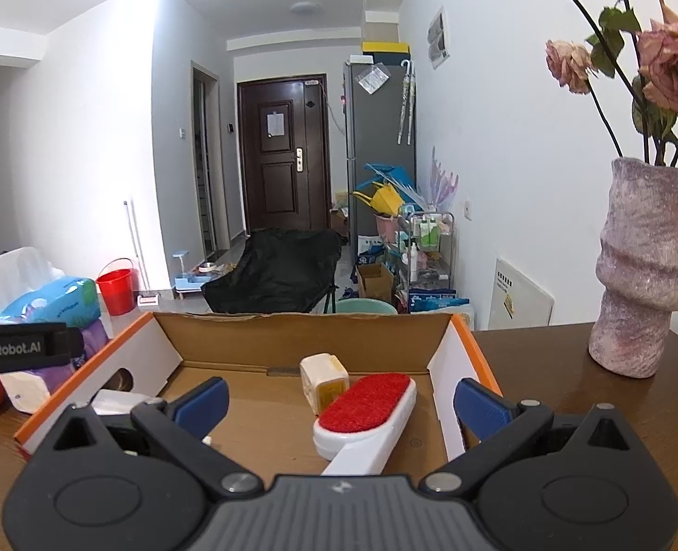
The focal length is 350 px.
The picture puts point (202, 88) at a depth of 3.21 meters.
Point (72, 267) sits 2.40 meters from the camera.
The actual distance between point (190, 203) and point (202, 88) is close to 1.44 meters.
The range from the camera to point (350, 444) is 0.18 meters.
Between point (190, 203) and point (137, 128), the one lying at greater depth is point (190, 203).
